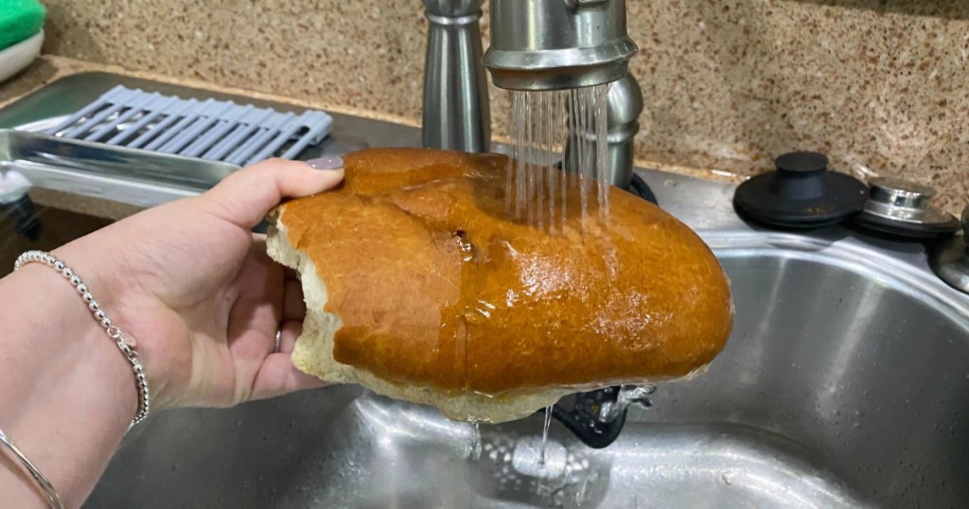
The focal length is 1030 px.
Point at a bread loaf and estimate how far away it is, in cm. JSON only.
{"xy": [493, 288], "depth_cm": 48.5}
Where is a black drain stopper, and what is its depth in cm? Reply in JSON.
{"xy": [801, 194], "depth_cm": 64.6}
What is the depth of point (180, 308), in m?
0.561
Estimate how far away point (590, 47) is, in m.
0.422
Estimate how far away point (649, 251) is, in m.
0.497
